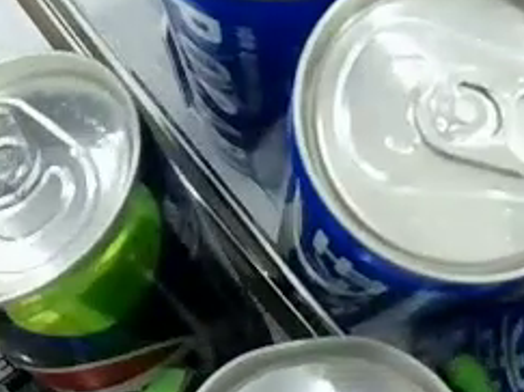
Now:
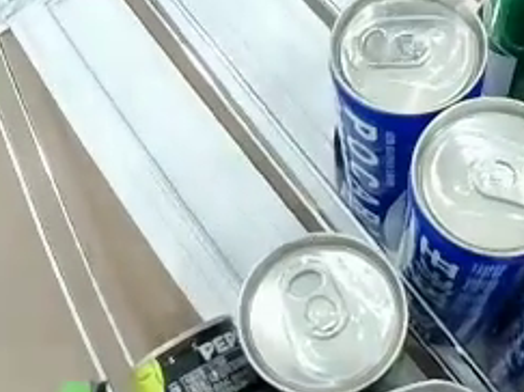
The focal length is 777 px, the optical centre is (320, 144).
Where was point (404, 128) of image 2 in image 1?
[276, 19]
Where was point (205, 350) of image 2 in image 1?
out of view
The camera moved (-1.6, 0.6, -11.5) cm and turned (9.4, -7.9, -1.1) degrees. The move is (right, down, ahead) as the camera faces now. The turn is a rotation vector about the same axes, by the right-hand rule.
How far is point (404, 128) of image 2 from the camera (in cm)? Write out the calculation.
In image 1: (276, 19)
Lens distortion: small
Without the rotation = (276, 19) rotated by (-9.4, 7.9, 1.1) degrees = (385, 148)
Parallax in y = 148 - 128 = 20 px
Pixels from centre = 148 - 144 = 4 px
Depth = (focal length * move down - pixels from centre * move ahead) / parallax = (777 * 0.6 - 4 * (-11.5)) / 20 = (466.2 - (-46)) / 20 = 512.2 / 20 = 25.6 cm
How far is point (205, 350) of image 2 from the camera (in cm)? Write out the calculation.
In image 1: out of view, so can't triangulate
Depth by eye ~ 28.2 cm
